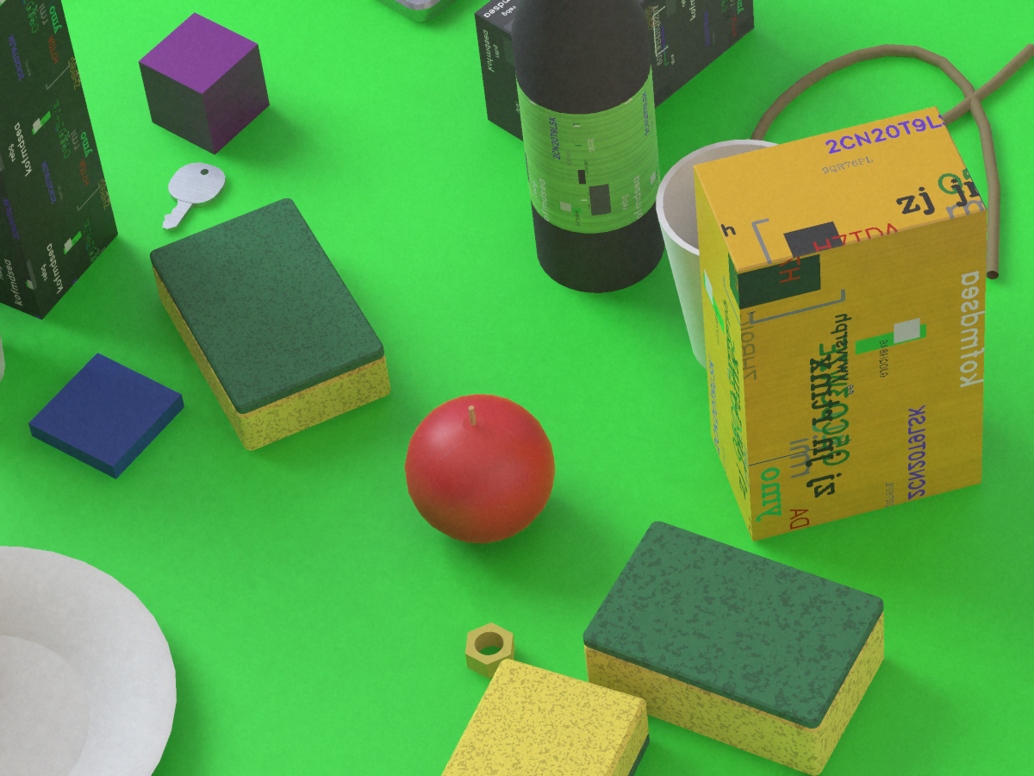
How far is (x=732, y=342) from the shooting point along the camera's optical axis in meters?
1.447

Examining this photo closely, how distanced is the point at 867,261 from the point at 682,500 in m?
0.179

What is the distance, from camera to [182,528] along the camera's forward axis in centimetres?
155.6

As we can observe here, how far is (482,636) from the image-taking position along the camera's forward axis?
1.492 m

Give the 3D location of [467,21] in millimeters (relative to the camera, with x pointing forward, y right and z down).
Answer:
(1756, -25, -182)

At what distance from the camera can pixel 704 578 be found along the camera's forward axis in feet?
4.796

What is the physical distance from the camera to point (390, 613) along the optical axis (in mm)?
1514

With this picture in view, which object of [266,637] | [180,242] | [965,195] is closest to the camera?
[965,195]

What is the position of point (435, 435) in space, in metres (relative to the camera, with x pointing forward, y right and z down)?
(1.504, -0.035, 0.020)

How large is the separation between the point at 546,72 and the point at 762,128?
186 millimetres

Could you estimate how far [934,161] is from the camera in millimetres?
1424

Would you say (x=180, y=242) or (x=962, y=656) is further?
(x=180, y=242)

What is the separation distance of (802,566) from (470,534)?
14.3 cm

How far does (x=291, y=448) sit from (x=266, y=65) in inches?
9.91

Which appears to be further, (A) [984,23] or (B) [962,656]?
(A) [984,23]

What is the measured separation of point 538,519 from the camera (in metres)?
1.542

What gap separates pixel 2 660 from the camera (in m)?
1.510

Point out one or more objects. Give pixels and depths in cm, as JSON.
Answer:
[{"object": "nut", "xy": [486, 640], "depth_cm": 149.4}, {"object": "tile", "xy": [106, 416], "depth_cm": 159.1}]
